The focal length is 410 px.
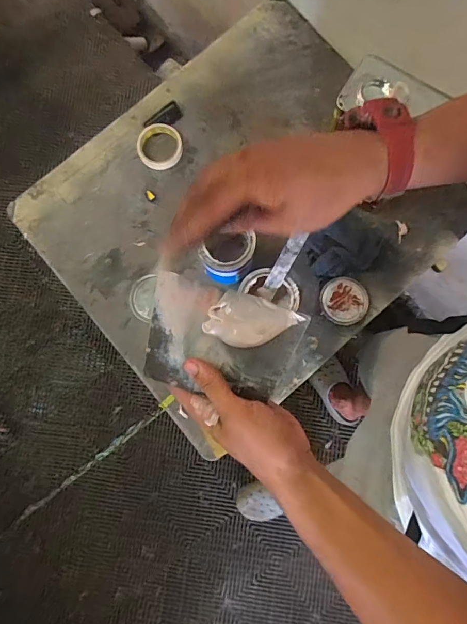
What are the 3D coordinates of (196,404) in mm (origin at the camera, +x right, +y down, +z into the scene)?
(-33, 82, 363)

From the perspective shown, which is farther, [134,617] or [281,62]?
[134,617]

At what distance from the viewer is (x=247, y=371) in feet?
1.24

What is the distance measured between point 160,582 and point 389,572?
4.094 feet

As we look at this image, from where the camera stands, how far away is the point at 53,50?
162.4 centimetres

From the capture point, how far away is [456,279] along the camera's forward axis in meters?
1.14

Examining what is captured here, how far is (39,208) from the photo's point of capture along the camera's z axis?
0.86 m

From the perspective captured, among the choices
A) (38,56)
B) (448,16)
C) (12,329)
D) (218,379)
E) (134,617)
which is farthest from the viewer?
(38,56)

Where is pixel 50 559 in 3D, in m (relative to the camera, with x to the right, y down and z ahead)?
(-0.599, 0.808, 1.351)

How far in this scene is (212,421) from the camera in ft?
1.18

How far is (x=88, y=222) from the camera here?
33.82 inches

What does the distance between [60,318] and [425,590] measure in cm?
140.9

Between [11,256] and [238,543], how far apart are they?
1.29 m

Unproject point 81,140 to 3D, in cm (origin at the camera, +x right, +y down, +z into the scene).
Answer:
(-57.8, -65.2, 155.4)

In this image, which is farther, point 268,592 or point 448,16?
point 268,592

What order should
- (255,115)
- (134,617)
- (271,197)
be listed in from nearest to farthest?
(271,197) → (255,115) → (134,617)

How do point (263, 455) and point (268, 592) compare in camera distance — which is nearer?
point (263, 455)

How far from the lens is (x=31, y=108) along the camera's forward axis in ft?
4.93

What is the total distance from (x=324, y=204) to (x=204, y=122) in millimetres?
656

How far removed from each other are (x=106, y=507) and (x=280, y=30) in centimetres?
145.1

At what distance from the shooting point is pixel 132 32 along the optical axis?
1.80m

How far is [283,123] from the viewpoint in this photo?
873 mm

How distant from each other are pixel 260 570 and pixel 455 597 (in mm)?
1231
